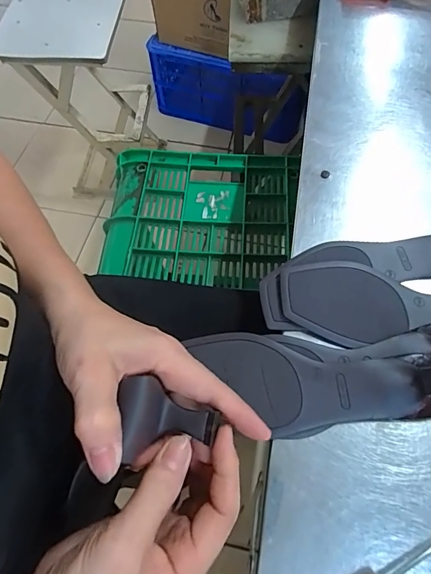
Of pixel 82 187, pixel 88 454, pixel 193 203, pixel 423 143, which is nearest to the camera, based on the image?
pixel 88 454

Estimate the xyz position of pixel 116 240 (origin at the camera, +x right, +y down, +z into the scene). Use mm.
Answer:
(-179, -94, 718)

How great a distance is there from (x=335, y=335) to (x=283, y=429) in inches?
3.54

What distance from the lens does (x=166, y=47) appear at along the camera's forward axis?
134.8cm

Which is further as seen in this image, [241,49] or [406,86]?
[241,49]

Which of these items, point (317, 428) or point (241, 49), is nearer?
point (317, 428)

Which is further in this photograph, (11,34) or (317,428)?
(11,34)

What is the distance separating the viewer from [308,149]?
444 mm

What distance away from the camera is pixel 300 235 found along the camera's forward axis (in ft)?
1.298

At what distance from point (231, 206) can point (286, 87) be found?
0.586m

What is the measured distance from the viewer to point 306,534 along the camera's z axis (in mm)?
310

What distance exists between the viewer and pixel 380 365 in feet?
1.099

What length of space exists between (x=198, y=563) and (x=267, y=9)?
2.892 feet

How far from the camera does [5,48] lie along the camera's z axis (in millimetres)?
905

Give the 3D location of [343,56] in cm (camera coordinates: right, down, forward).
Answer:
(18.8, -33.9, 50.7)

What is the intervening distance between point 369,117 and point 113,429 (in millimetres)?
450

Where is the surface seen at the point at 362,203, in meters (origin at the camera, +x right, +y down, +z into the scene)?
(0.164, -0.095, 0.413)

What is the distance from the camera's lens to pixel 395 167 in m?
0.428

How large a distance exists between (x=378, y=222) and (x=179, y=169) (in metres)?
0.435

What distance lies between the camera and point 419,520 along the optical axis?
307 mm

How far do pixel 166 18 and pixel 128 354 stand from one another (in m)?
1.421

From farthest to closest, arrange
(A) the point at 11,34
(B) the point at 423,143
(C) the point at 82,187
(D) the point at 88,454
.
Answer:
(C) the point at 82,187 → (A) the point at 11,34 → (B) the point at 423,143 → (D) the point at 88,454

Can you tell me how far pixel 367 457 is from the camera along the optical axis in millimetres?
323
